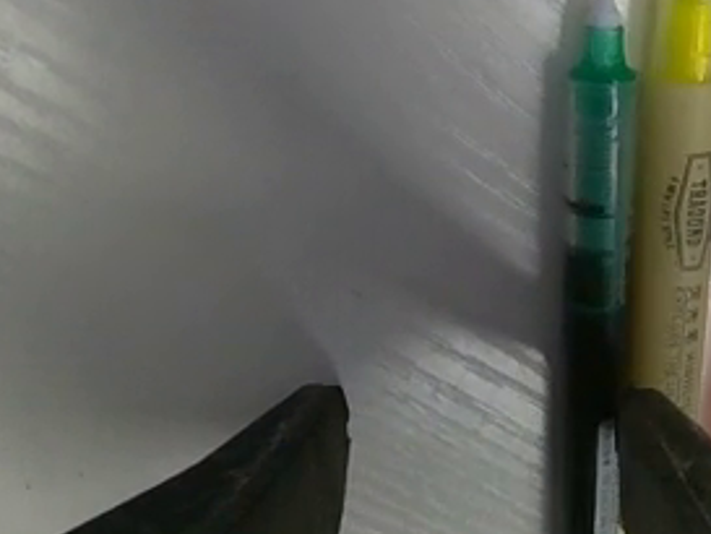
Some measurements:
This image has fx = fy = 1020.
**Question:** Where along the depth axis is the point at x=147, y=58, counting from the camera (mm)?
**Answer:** 128 mm

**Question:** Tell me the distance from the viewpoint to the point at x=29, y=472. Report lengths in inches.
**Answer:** 5.9 in

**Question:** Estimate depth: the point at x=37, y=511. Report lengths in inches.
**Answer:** 6.1 in

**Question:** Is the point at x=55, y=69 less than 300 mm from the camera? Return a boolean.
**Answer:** true

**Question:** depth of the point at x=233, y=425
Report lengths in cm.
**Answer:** 15.0 cm

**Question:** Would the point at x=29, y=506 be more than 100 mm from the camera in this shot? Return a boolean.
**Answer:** true

